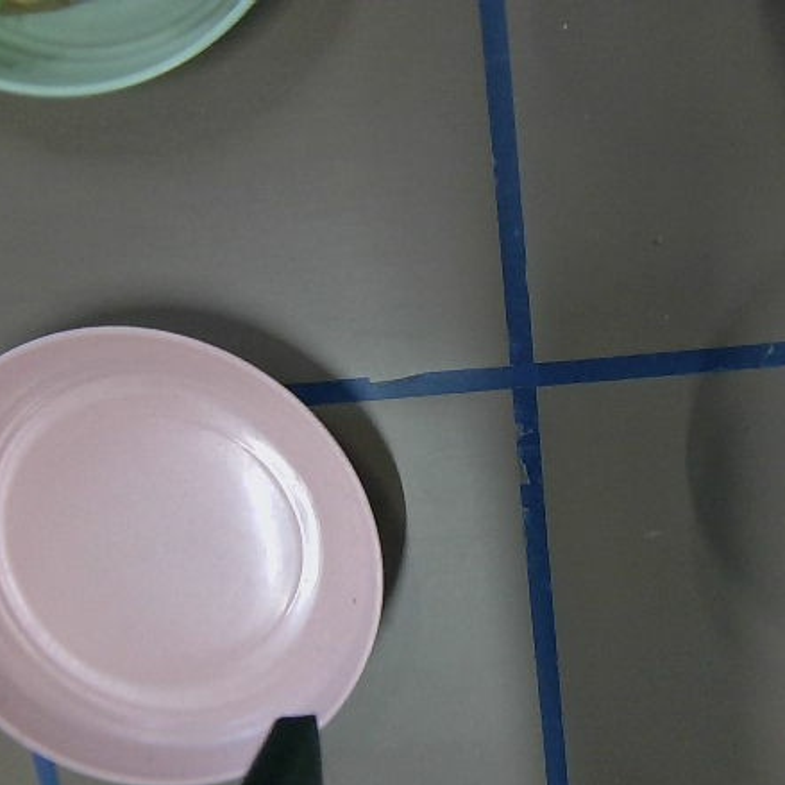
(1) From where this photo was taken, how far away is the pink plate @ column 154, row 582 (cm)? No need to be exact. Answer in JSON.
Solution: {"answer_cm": 37}
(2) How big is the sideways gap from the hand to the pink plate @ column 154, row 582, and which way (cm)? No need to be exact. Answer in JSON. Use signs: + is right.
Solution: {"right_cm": -17}
